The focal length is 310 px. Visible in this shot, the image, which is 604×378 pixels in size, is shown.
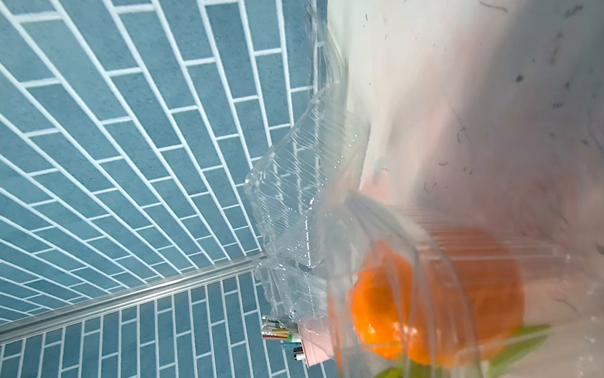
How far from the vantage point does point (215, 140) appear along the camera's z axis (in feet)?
1.72

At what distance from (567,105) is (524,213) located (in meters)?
0.04

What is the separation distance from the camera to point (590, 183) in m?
0.09

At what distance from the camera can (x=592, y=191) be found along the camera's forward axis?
0.09 meters

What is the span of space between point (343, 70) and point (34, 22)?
0.959ft

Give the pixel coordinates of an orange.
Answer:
(384, 311)

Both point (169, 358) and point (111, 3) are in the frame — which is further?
point (169, 358)

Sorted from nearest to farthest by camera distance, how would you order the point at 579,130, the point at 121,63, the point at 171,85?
the point at 579,130 < the point at 121,63 < the point at 171,85

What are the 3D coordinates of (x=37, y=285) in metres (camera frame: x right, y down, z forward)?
(-0.542, 0.192, 0.731)

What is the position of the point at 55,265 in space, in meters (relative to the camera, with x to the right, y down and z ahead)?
(-0.476, 0.144, 0.686)

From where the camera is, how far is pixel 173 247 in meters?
0.75

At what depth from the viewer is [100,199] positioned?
1.865 feet

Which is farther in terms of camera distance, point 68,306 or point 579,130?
point 68,306

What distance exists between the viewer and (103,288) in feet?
2.67

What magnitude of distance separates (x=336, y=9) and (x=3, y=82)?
0.35m

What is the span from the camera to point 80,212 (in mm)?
582

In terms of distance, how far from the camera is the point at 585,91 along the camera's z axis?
88mm

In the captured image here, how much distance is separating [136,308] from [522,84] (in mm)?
947
